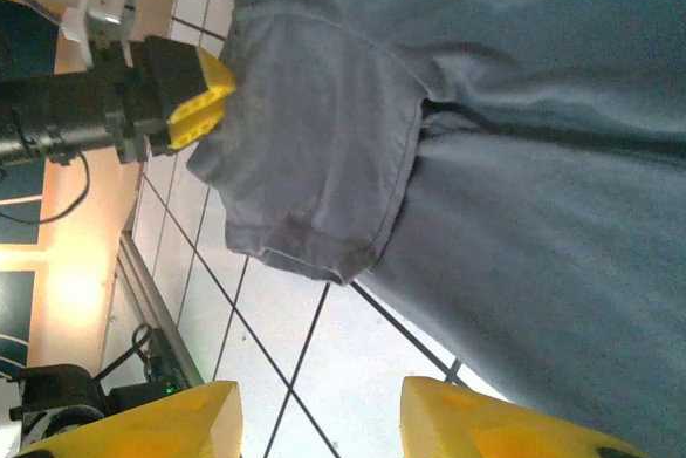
| lateral correction for the grey cloth @ 523,241 | Right. |
| TCP to the grey cloth @ 523,241 along tool axis | 10 cm. |
